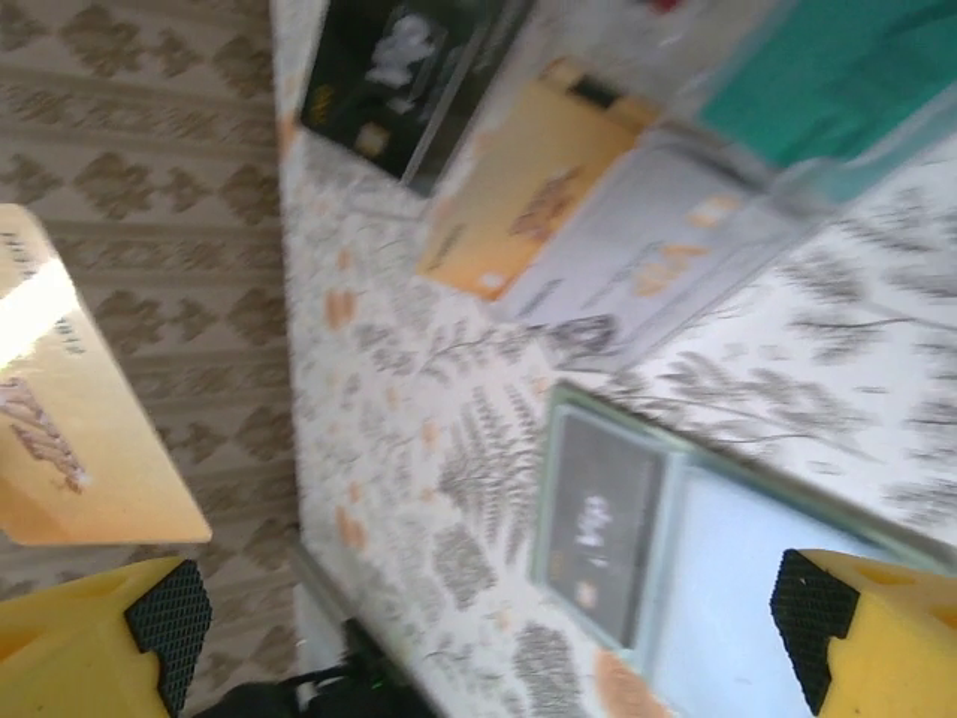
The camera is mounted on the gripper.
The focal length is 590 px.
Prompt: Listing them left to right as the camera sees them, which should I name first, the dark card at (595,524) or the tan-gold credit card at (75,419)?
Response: the tan-gold credit card

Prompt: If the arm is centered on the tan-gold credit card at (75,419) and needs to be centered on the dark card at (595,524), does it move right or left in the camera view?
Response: right

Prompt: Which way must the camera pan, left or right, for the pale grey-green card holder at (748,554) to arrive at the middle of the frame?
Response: right

